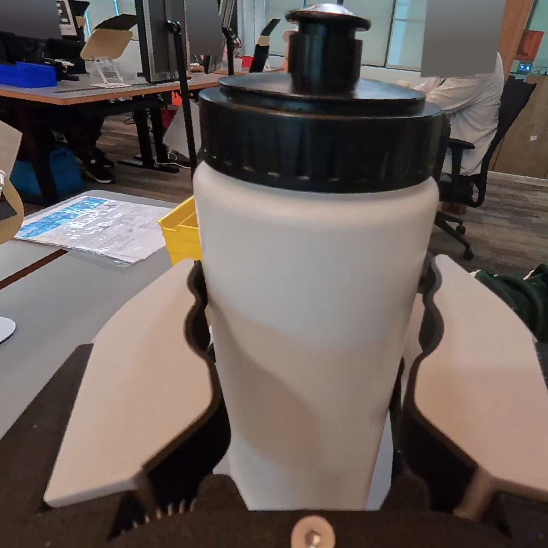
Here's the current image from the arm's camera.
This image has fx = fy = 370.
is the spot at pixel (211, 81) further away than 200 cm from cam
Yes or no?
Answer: Yes
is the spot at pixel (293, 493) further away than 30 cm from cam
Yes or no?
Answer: No
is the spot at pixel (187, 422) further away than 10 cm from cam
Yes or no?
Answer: No
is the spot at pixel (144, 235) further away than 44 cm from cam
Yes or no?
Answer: Yes
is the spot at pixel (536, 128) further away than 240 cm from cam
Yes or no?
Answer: Yes
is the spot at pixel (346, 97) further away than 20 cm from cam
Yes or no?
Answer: No
